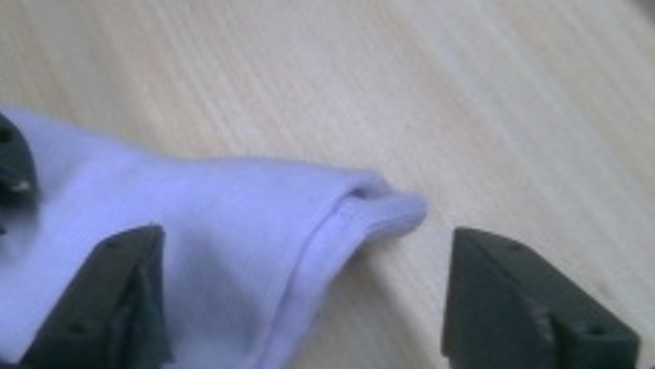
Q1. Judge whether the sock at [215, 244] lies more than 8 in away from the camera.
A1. No

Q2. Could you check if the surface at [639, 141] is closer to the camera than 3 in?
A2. No

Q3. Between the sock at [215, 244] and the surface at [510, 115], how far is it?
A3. 3.3 in

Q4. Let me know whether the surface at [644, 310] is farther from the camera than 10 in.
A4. No

